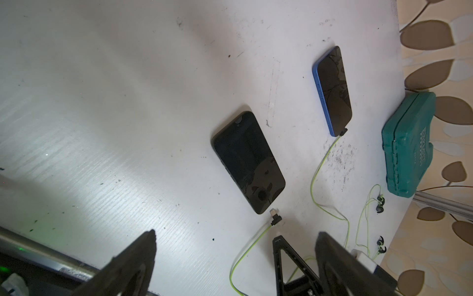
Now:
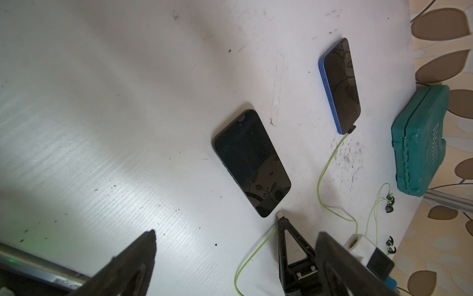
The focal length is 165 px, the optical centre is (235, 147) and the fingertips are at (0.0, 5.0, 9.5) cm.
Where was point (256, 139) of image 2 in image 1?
[252, 140]
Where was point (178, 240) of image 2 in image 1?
[178, 234]
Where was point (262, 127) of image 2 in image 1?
[258, 129]
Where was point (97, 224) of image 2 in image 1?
[102, 216]
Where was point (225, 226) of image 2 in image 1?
[222, 222]
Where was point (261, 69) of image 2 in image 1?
[258, 74]
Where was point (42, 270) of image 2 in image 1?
[49, 259]
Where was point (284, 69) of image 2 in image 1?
[280, 74]
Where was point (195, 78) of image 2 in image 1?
[196, 81]
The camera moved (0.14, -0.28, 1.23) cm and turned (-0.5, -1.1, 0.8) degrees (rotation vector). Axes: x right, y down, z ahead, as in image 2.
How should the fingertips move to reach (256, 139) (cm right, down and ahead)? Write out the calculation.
Same point in image 1: (252, 140)
Lens distortion: small
With the camera's turn undone = (252, 140) rotated by (0.5, 1.1, -0.8) degrees = (255, 138)
Shift in x = 255 - 256 = -1 px, too small to triangulate
Estimated depth ~ 21.9 cm
Right of the camera = (x - centre x) * depth / focal length = (256 - 235) * 21.9 / 165 = 2.8 cm
Down from the camera = (y - centre y) * depth / focal length = (139 - 147) * 21.9 / 165 = -1.1 cm
From the fingertips = (right, down, depth) - fingertips = (2.8, -1.1, 21.9) - (0.0, 5.0, 9.5) = (2.8, -6.1, 12.4) cm
Would the fingertips close on that exact spot? no
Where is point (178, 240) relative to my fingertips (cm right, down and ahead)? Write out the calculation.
Same point in image 1: (178, 234)
Lens distortion: small
With the camera's turn undone = (178, 234) rotated by (0.5, 1.1, -0.8) degrees = (183, 232)
Shift in y = 232 - 240 = -8 px, too small to triangulate
Estimated depth ~ 19.8 cm
Right of the camera ~ -6.8 cm
Down from the camera ~ 10.5 cm
From the fingertips = (right, down, depth) - fingertips = (-6.8, 10.5, 19.8) - (0.0, 5.0, 9.5) = (-6.8, 5.5, 10.3) cm
Would the fingertips close on that exact spot? no
